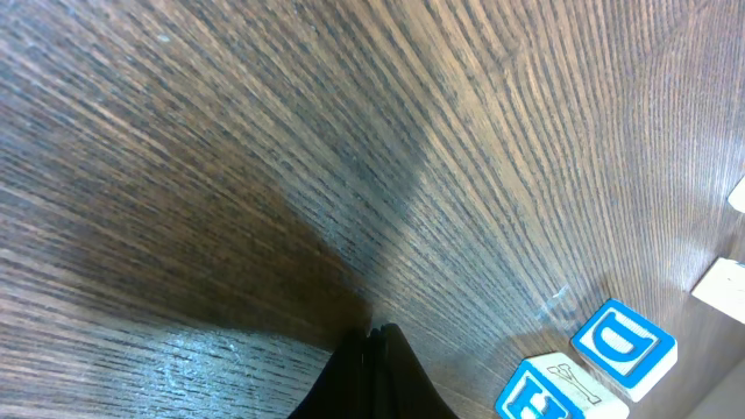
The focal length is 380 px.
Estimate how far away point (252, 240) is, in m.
0.069
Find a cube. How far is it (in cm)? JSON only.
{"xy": [619, 341], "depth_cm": 16.6}
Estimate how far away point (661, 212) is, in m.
0.160
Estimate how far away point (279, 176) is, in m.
0.066
